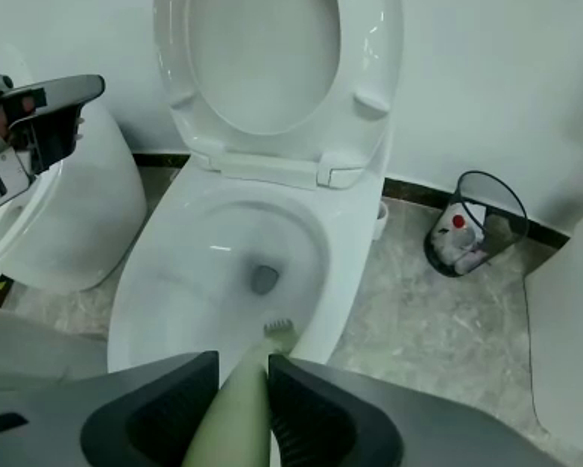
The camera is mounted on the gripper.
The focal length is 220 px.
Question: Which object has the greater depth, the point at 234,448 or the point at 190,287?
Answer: the point at 190,287

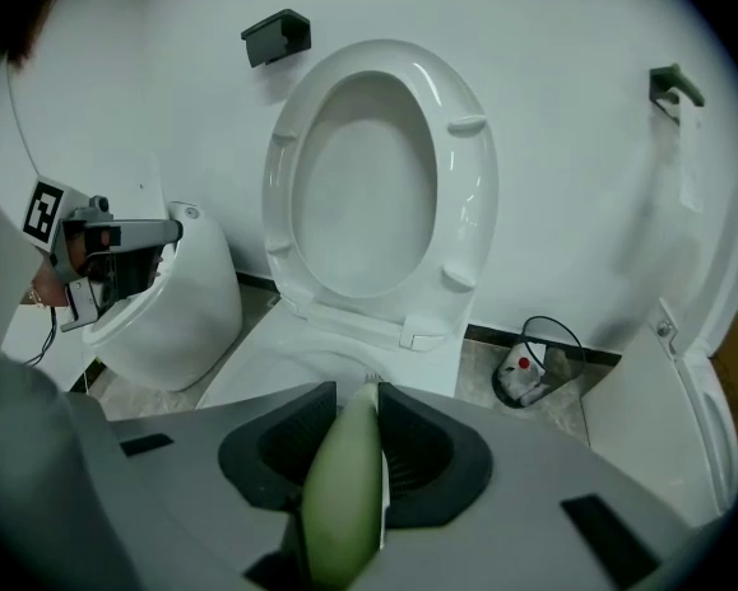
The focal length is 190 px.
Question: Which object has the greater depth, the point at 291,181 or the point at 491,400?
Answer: the point at 491,400

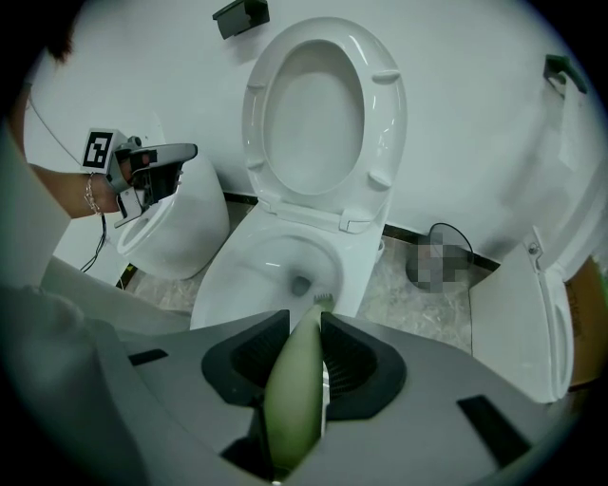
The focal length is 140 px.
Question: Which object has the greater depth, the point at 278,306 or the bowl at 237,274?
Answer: the point at 278,306

